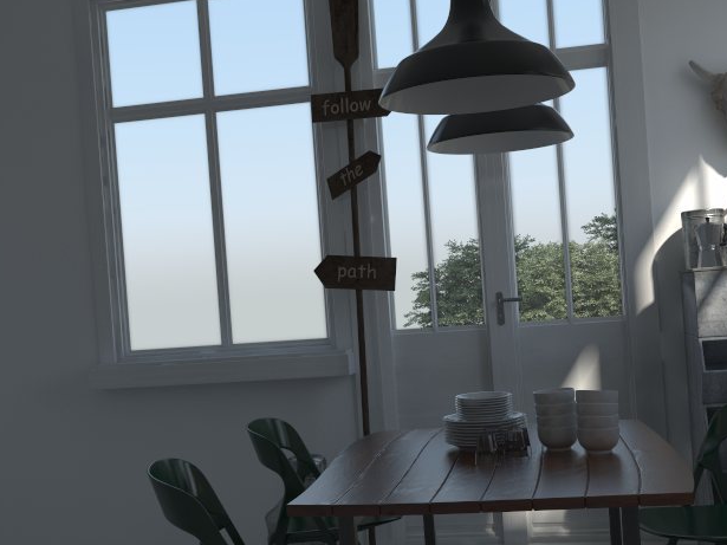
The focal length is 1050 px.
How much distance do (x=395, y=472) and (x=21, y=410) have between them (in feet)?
11.2

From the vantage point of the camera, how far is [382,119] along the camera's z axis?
574cm

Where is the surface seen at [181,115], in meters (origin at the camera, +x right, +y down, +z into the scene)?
(-1.03, -0.89, 5.96)

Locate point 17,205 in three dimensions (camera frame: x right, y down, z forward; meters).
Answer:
(-2.00, -0.39, 6.09)

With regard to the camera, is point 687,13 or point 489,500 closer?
point 489,500

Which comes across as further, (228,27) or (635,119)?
(228,27)

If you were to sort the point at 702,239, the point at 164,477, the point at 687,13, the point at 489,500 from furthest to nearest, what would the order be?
the point at 687,13 → the point at 702,239 → the point at 164,477 → the point at 489,500

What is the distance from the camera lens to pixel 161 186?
598cm

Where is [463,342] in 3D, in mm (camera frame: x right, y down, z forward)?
(539, 376, 5618)

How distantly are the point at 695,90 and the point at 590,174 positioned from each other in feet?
2.17

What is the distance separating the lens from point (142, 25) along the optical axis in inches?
237

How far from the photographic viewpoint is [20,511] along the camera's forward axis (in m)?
6.07

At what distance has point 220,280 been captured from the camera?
19.3 ft

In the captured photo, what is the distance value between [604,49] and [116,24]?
2729 millimetres

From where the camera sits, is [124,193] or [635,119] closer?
[635,119]

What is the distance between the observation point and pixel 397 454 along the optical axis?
3.73m

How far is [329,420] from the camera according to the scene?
225 inches

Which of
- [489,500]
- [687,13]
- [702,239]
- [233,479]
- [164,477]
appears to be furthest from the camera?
[233,479]

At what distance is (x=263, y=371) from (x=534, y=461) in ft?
8.15

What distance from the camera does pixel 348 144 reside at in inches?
219

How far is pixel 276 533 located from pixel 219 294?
6.70 ft

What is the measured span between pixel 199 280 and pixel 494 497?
3.42 m

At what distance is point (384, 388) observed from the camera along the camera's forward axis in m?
5.66
